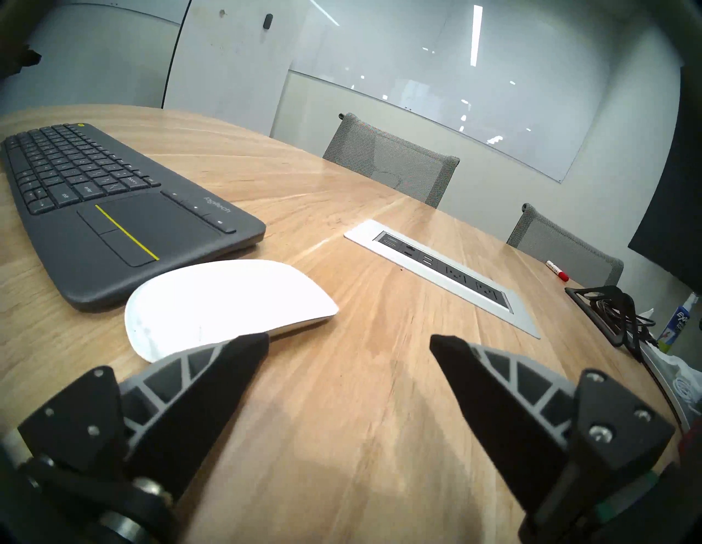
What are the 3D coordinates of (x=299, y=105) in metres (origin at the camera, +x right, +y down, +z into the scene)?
(-0.504, -1.674, 2.671)

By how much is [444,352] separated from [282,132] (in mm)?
3195

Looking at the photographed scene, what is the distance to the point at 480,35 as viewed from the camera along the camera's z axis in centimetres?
191.1

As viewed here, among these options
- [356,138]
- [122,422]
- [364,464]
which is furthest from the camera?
[356,138]

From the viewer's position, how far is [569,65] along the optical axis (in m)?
1.711

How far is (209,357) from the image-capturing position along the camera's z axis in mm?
80

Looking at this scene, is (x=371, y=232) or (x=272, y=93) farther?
(x=272, y=93)

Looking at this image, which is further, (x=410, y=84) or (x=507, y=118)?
(x=410, y=84)

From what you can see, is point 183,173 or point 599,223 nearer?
point 183,173

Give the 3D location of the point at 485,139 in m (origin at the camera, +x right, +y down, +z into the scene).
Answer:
(1.203, -1.095, 2.170)

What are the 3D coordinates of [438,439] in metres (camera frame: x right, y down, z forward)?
(0.044, 0.084, 0.118)

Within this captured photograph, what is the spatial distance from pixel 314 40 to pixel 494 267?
3052mm

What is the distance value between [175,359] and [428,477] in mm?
109

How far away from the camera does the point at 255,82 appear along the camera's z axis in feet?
7.001

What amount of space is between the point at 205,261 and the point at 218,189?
0.172 m

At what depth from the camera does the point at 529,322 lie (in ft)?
0.969

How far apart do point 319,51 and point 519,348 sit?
10.357 feet

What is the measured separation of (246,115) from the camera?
227.0 centimetres

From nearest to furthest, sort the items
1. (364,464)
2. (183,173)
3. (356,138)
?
1. (364,464)
2. (183,173)
3. (356,138)

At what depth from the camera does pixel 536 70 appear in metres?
1.840

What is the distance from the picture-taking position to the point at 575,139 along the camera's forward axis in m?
1.885

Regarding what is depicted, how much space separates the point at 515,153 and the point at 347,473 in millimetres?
2697

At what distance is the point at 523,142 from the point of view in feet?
6.765
